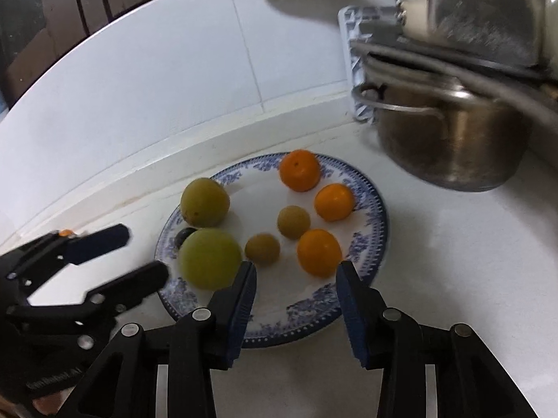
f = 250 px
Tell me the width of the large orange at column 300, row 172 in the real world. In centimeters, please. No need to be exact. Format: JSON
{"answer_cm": 4}
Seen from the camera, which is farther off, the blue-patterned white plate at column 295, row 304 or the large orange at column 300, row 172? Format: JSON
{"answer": "large orange"}
